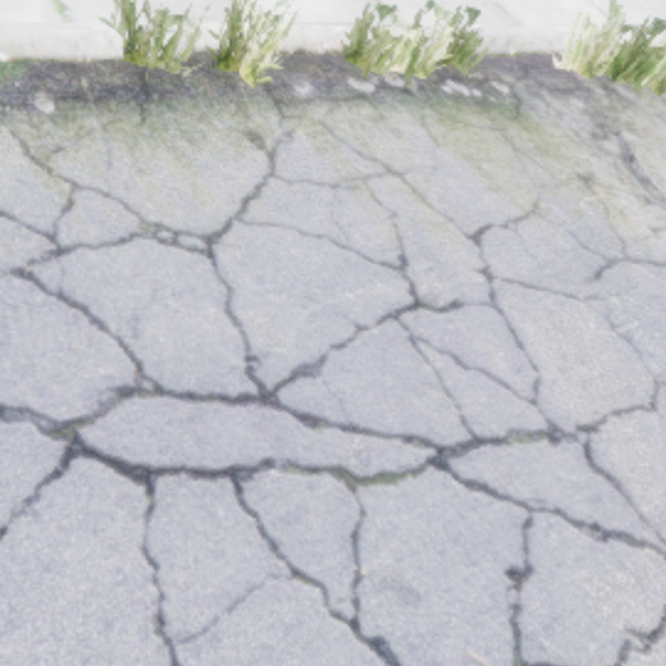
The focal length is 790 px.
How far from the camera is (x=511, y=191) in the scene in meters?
3.83

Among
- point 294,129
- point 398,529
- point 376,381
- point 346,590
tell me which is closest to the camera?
point 346,590

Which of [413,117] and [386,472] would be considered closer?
[386,472]

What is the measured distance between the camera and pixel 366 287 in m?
3.05

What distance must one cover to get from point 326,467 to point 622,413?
1261mm

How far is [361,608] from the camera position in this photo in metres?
2.21

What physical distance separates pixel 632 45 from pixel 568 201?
1.54m

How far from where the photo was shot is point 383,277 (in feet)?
10.2

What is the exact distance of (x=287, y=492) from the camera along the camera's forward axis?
2359 mm

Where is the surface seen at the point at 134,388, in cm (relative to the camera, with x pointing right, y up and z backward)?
(-62, -17, -241)

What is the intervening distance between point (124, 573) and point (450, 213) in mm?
2177

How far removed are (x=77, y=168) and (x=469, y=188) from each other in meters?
1.80

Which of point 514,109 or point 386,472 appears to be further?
point 514,109

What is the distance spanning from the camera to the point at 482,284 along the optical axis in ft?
10.8

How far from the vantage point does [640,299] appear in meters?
3.58

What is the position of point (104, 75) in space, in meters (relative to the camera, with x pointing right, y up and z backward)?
(-1.02, 1.15, -3.39)

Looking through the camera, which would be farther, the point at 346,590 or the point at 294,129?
the point at 294,129

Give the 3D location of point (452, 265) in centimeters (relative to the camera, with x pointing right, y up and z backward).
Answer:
(48, 29, -331)

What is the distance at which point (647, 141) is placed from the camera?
463 cm

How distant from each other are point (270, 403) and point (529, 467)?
2.98 ft

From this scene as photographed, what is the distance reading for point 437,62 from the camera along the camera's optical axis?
176 inches

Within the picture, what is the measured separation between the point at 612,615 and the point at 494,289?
1325mm

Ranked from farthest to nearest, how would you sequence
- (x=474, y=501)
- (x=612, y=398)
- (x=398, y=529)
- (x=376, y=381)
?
1. (x=612, y=398)
2. (x=376, y=381)
3. (x=474, y=501)
4. (x=398, y=529)
